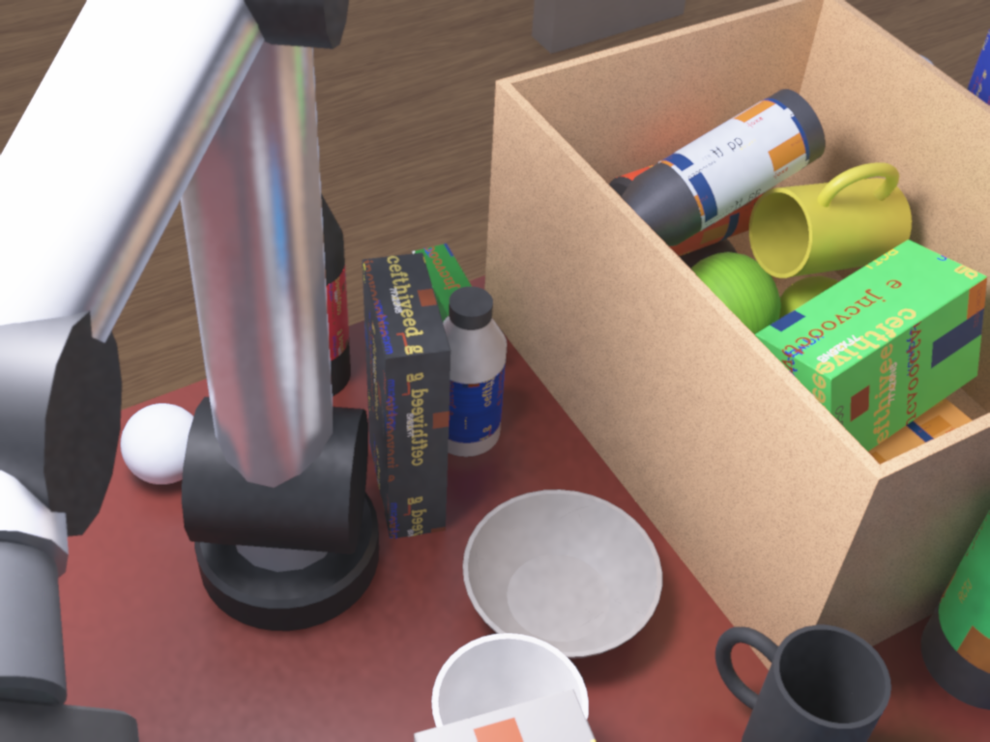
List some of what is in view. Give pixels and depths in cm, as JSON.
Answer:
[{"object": "box", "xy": [407, 392], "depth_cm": 76.3}, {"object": "bottle", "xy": [474, 372], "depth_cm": 85.9}]

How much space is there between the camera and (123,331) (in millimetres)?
1954

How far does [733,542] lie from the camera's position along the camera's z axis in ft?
2.615

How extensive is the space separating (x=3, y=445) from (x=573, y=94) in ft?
1.831

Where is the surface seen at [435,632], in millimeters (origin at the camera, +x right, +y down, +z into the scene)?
(-39, 172, 820)

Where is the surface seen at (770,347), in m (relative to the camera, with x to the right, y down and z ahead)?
(0.189, -0.016, 0.858)

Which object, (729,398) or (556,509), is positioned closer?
(729,398)

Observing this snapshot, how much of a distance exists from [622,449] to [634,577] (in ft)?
0.330

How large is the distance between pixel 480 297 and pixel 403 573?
19.6 centimetres

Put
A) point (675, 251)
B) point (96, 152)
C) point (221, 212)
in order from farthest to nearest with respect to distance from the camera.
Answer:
point (675, 251), point (221, 212), point (96, 152)

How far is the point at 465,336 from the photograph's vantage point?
84.9cm

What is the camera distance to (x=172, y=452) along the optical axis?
0.858 meters

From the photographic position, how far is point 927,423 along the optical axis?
0.915 metres

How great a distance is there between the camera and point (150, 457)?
2.805ft

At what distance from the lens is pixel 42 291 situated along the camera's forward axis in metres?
0.487

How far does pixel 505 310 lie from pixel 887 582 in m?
0.376

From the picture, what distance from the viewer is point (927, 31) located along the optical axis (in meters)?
2.682
